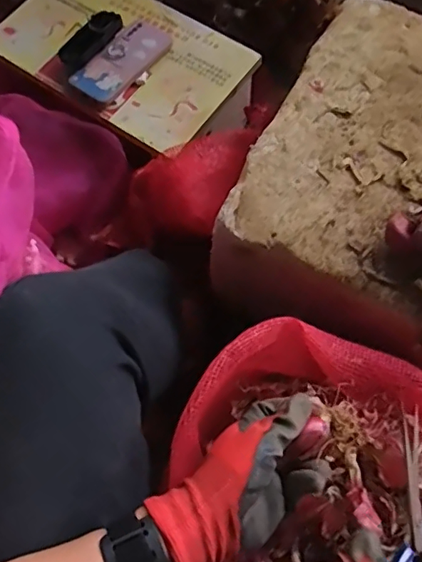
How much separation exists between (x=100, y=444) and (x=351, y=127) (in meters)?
0.450

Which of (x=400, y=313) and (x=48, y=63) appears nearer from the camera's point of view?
(x=400, y=313)

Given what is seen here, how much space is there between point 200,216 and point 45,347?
32.2 cm

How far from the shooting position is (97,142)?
0.761m

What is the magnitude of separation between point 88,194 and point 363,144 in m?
0.395

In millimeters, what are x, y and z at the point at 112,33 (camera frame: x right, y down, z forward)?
(-150, -379, 819)

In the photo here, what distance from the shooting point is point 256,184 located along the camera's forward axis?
1.976ft

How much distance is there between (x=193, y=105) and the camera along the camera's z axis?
798 mm

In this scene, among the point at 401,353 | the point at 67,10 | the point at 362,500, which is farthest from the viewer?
the point at 67,10

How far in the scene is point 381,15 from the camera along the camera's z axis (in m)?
0.691

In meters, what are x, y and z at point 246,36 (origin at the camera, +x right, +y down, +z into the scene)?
(0.065, -0.455, 1.002)

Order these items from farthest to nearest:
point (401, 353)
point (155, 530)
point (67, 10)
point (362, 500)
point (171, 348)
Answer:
point (67, 10)
point (171, 348)
point (401, 353)
point (362, 500)
point (155, 530)

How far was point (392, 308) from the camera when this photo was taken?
536 mm

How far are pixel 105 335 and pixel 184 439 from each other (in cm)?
11.0

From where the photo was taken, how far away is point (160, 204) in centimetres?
70.5

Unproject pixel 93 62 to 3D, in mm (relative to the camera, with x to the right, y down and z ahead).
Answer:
(-177, -331, 807)

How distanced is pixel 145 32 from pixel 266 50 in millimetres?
281

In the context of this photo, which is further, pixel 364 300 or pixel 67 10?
pixel 67 10

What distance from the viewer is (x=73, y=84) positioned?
0.798 meters

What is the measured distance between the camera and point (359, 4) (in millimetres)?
700

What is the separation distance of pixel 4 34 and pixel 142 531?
0.801 metres

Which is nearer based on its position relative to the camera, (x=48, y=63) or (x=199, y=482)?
(x=199, y=482)

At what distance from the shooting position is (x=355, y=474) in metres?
0.468
